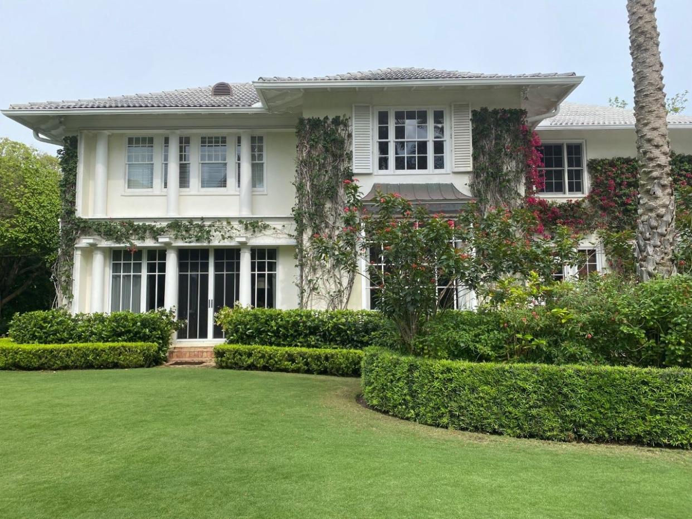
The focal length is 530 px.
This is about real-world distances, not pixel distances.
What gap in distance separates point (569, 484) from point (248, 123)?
40.7 ft

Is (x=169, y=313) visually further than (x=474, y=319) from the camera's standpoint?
Yes

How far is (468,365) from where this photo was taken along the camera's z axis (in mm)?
6648

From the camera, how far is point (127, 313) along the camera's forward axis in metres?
12.9

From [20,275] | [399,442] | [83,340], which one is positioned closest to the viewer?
[399,442]

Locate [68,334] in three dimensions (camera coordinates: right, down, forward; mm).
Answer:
(-6591, 1782, 12633)

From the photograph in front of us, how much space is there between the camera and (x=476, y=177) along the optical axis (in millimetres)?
13500

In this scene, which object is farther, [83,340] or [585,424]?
[83,340]

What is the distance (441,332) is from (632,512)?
11.7ft

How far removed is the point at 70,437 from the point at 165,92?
13.2m

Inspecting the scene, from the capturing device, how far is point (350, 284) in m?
13.4

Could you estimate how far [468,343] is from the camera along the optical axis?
7055 millimetres

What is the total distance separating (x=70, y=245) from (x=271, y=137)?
20.2 ft

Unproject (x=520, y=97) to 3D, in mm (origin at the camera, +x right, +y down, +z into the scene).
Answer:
(4464, -4151, 13578)

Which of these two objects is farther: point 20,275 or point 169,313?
point 20,275

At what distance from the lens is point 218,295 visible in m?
14.5

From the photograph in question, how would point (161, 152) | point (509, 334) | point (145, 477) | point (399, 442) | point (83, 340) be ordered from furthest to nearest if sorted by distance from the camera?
point (161, 152), point (83, 340), point (509, 334), point (399, 442), point (145, 477)

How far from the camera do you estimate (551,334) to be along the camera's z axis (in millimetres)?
6922

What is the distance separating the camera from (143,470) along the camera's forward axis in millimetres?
4938

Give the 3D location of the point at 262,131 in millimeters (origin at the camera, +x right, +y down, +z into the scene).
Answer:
(-2304, -3552, 14695)

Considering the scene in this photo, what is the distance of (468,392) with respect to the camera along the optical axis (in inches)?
258

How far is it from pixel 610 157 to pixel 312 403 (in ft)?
38.8

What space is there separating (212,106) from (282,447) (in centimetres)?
1087
